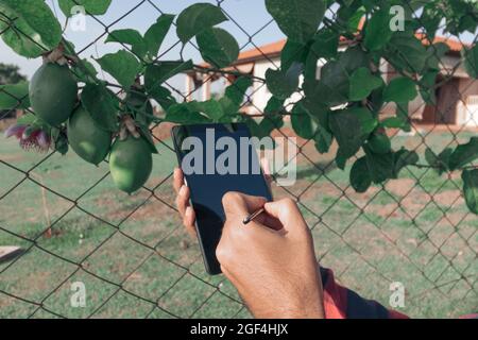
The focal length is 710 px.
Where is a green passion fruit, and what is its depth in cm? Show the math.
Position in the image: (53, 94)
Opposite edges: (52, 63), (54, 125)
Apparent size = sqrt((54 - 52)^2 + (125 - 63)^2) = 62 px
Physical size ≈ 6.8 cm
Distance from the camera = focal length * physical size / apparent size = 710 * 6.8 / 62 = 77.9 cm
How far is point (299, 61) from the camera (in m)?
1.003
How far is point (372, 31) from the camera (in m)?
1.046
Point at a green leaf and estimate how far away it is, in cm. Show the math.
Position in the image: (352, 129)
Opposite edges: (341, 154), (361, 107)
Apparent size = sqrt((361 - 341)^2 + (154 - 107)^2) = 51 px
Physical size ≈ 7.2 cm
Distance from the camera = focal length * physical size / apparent size = 710 * 7.2 / 51 = 100.2 cm
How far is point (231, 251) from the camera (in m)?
0.757
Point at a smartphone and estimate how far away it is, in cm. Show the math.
Position in the image: (217, 176)
Opposite edges: (214, 274), (218, 124)
Apparent size = sqrt((218 - 214)^2 + (274 - 124)^2) = 150 px
Physical size ≈ 18.8 cm
Distance from the camera = focal length * physical size / apparent size = 710 * 18.8 / 150 = 89.0 cm
